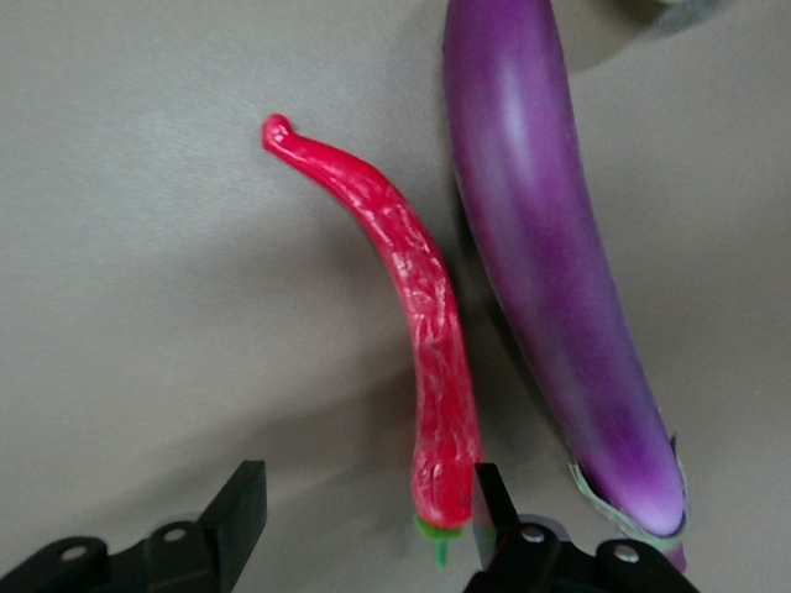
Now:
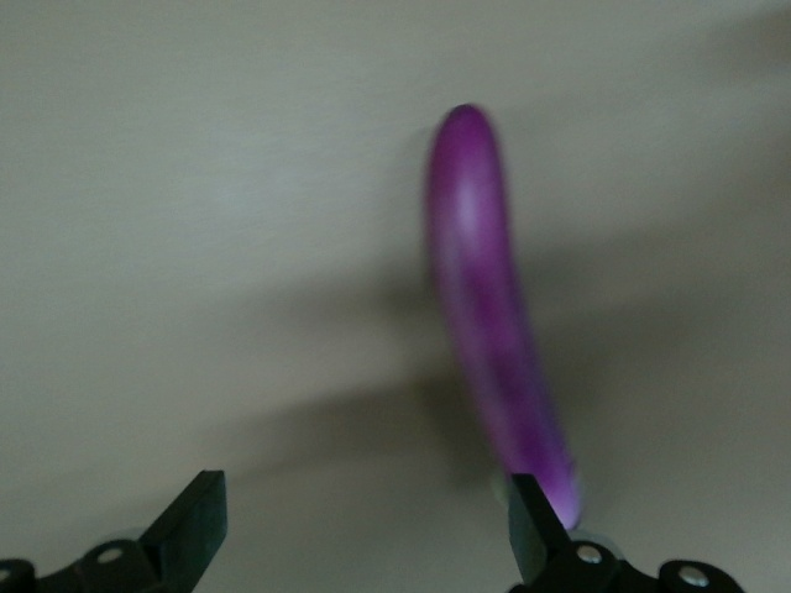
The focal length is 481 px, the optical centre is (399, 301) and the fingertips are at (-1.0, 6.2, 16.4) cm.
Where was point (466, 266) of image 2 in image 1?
[518, 187]
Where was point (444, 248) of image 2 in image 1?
[484, 163]
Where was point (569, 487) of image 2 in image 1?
[677, 473]
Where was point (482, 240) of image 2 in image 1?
[540, 143]
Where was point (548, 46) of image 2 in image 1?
out of view
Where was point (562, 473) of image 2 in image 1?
[667, 456]
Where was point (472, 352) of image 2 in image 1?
[531, 317]
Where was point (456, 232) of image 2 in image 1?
[501, 138]
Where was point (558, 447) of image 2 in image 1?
[656, 426]
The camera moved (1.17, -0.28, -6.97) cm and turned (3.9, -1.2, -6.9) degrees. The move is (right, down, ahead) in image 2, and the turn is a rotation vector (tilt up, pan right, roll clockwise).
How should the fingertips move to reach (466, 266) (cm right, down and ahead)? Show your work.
In image 1: (518, 187)
Lens distortion: small
Without the rotation = (518, 187) rotated by (-3.9, 1.2, 6.9) degrees = (538, 236)
Disparity in x = 538 - 466 = 72 px
Pixels from centre = 538 - 399 = 139 px
Depth = (focal length × move right - pixels from centre × move ahead) / disparity = (481 × 1.17 - 139 × (-6.97)) / 72 = (562.77 - (-968.83)) / 72 = 1531.6 / 72 = 21.3 cm
Right of the camera = (x - centre x) × depth / focal length = (466 - 399) × 21.3 / 481 = 3.0 cm
Down from the camera = (y - centre y) × depth / focal length = (266 - 301) × 21.3 / 481 = -1.5 cm
From the fingertips = (right, down, depth) - fingertips = (3.0, -1.5, 21.3) - (-1.0, 6.2, 16.4) = (4.0, -7.7, 4.9) cm
Would the fingertips close on that exact spot? no
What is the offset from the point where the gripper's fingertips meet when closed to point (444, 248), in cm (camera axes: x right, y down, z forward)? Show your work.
In image 1: (484, 163)
Lens distortion: small
Without the rotation = (484, 163) rotated by (-3.9, 1.2, 6.9) degrees = (507, 209)
Disparity in x = 507 - 444 = 63 px
Pixels from centre = 507 - 399 = 108 px
Depth = (focal length × move right - pixels from centre × move ahead) / disparity = (481 × 1.17 - 108 × (-6.97)) / 63 = (562.77 - (-752.76)) / 63 = 1315.53 / 63 = 20.9 cm
Right of the camera = (x - centre x) × depth / focal length = (444 - 399) × 20.9 / 481 = 2.0 cm
Down from the camera = (y - centre y) × depth / focal length = (248 - 301) × 20.9 / 481 = -2.3 cm
From the fingertips = (right, down, depth) - fingertips = (2.0, -2.3, 20.9) - (-1.0, 6.2, 16.4) = (3.0, -8.5, 4.5) cm
Would the fingertips close on that exact spot? no
